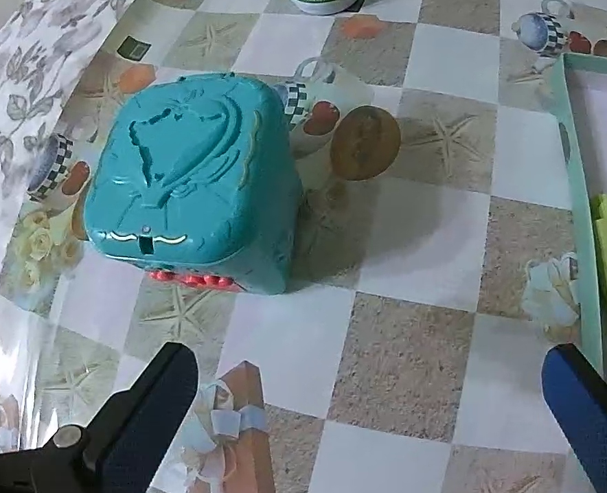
Query: From the viewpoint of this shot, is the point at (278, 386) under 6 in away? (Y/N)
Result: N
Query: Between the point at (278, 386) and the point at (259, 14), how far is it in inches?
Result: 10.7 in
Query: How far away from the viewer does the point at (340, 264) sit in inches?
Result: 8.6 in
Query: depth from camera for the point at (400, 186)
[inches]
Result: 8.9 in
Query: Camera-to-point at (259, 14) range in inches?
Result: 11.8 in
Query: Any idea how far the point at (130, 346) is from the point at (269, 410) in inches?
Result: 3.5 in
